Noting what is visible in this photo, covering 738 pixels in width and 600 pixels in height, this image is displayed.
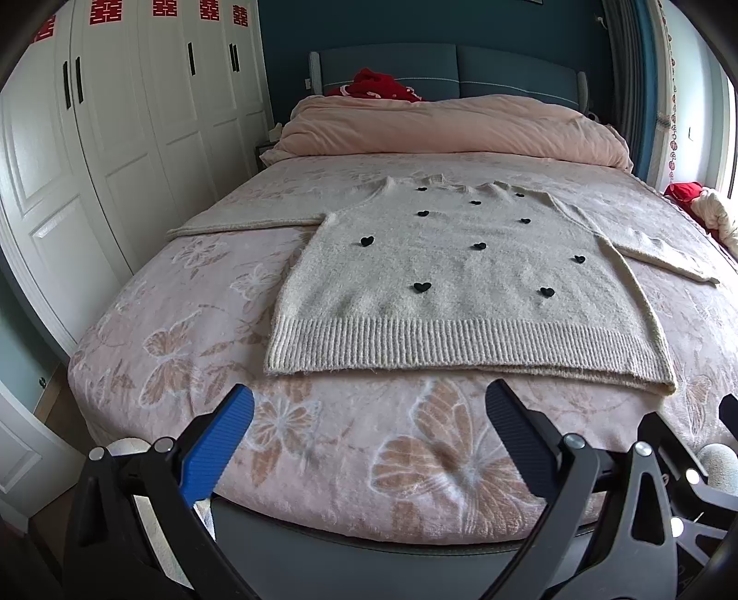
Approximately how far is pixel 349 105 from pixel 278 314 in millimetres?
1179

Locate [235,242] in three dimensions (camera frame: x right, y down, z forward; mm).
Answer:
(-238, -108, 459)

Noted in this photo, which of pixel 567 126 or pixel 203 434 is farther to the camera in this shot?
pixel 567 126

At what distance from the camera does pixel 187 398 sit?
222 mm

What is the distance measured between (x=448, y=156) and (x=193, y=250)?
79.2 cm

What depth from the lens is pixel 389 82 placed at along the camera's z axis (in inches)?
44.73

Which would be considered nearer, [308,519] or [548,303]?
[308,519]

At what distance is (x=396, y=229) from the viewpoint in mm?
433

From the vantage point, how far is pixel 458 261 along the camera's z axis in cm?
35.6

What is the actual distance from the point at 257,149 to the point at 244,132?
16.7cm

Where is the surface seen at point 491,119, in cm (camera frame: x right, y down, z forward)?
(47.3, -72.0, 87.6)

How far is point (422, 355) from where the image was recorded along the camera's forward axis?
0.243m

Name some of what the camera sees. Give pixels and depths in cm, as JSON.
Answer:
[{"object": "pink butterfly-print blanket", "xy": [207, 323], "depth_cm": 30.2}, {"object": "cream knit sweater", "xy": [461, 276], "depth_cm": 33.2}, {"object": "rolled pink duvet", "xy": [452, 129], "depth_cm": 86.8}]

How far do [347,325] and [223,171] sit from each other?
61.97 inches

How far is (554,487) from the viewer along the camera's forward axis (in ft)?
0.165

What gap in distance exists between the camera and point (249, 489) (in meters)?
0.164

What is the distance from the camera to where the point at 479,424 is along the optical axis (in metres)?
0.195

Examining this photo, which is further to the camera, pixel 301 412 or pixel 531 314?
pixel 531 314
